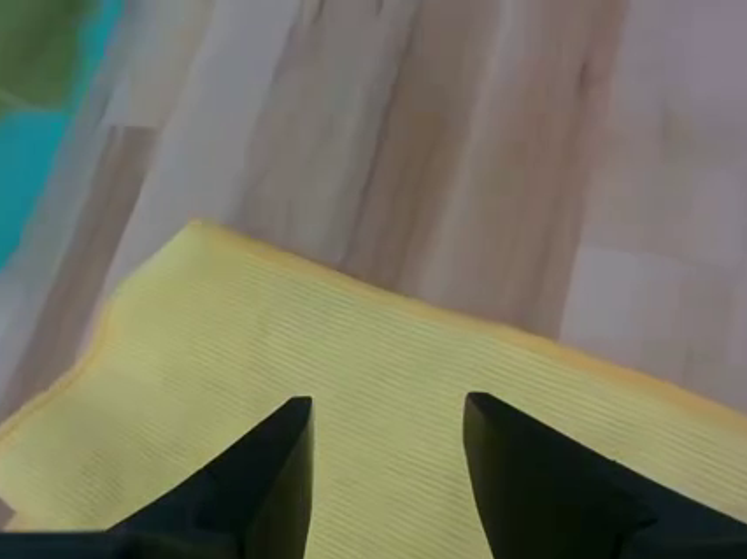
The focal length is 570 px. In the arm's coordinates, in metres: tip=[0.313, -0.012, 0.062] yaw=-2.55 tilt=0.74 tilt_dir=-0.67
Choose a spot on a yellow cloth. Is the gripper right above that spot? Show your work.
Yellow cloth: pixel (241, 330)
Going straight down, the gripper lands at: (430, 459)
Offset right in the image ≈ -0.065 m
Offset up in the image ≈ 0.047 m
Image right, in the arm's axes = (cos(yaw), sin(yaw)) = (cos(-2.55), sin(-2.55)) = (-0.830, -0.558)
Image up, in the arm's axes = (-sin(yaw), cos(yaw)) = (0.558, -0.830)
Move = offset right × image right + offset up × image up = -0.065 × (-0.830, -0.558) + 0.047 × (0.558, -0.830) = (0.080, -0.003) m
Goal = tip + move = (0.313, -0.012) + (0.080, -0.003) = (0.393, -0.015) m
Length of the move = √(0.080² + (-0.003)²) = 0.080 m
Lined up (within 0.02 m)? 0.080 ≥ 0.02, so no
